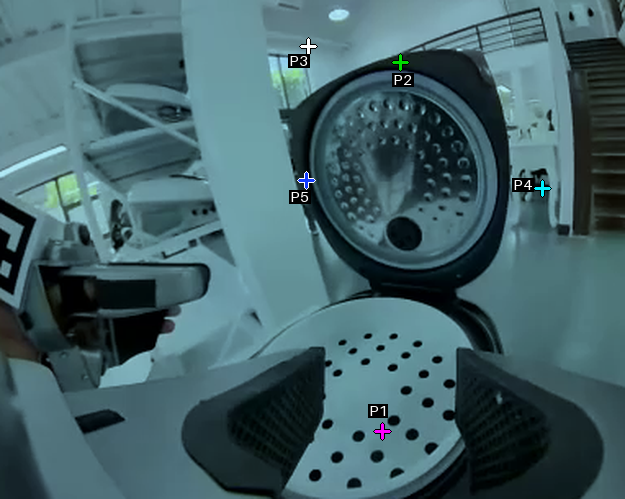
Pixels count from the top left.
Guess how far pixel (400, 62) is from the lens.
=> 17.6 centimetres
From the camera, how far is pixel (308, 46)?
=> 541.9 centimetres
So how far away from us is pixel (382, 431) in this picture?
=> 18.8 centimetres
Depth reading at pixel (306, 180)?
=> 33.2 centimetres
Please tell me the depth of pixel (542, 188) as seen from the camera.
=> 223.1 centimetres
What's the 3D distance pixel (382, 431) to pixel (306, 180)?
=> 30.0 centimetres
